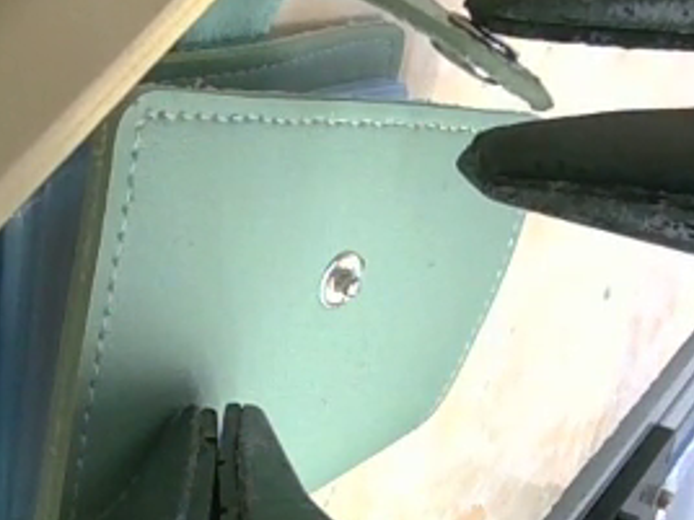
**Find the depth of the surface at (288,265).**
15.1cm from the camera.

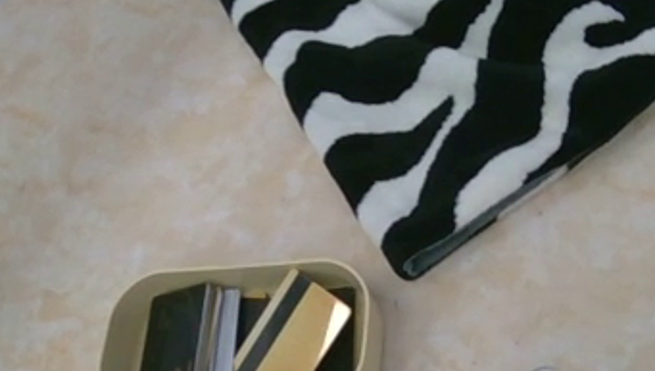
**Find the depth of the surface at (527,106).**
55.4cm from the camera.

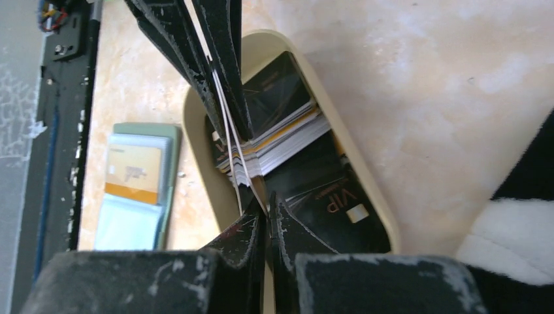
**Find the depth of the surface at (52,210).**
36.9cm from the camera.

